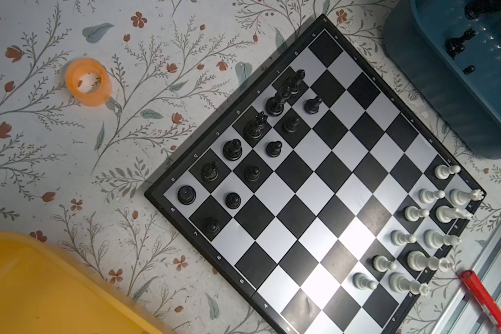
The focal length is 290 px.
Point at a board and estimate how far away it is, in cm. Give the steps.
Pixel: (316, 217)
Edge pixels: (243, 296), (421, 123)
Size in the image = sqrt((421 - 243)**2 + (296 - 123)**2) = 248 px
Actual size ~ 27.8 cm
Distance = focal length * actual size / size in the image = 290 * 27.8 / 248 = 32.5 cm
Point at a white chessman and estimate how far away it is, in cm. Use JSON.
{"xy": [401, 284], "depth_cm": 29.9}
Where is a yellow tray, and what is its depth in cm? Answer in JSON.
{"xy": [6, 303], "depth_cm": 25.6}
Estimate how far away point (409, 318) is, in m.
0.326
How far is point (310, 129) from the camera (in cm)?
31.4
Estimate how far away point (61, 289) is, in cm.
26.5
